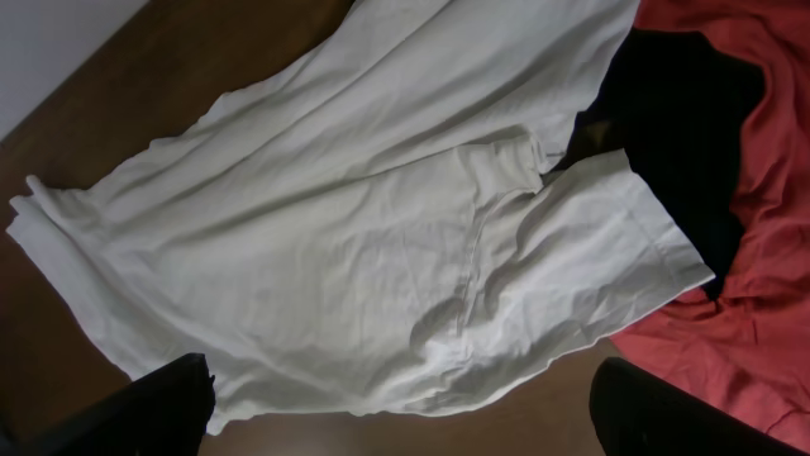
Q: What's the remaining forward stroke to the black garment seen at (681, 93)? Reply in plain English.
A: The approach-axis offset between the TCP and the black garment seen at (681, 93) is 23.5 cm.
Q: hmm, the white garment seen at (330, 241)... left of my hand or right? Reply in plain English.
A: The lateral correction needed for the white garment seen at (330, 241) is to the left.
Q: Are my finger tips less than 10 cm off from the red garment seen at (724, 346)?
A: No.
Q: How far to go forward till I'm level with the white garment seen at (330, 241)? Reply in plain English.
A: The white garment seen at (330, 241) lies ahead of the gripper tips, along the gripper axis, by 28.4 cm.
Q: Given the wrist camera frame, should the end effector be moved up or down to point directly at the black garment seen at (681, 93)? Reply in plain English.
A: In the wrist camera image, pointing straight at the black garment seen at (681, 93) requires the gripper to move up.
Q: For alignment with the black garment seen at (681, 93), is a left correction of the hand required?
A: No.
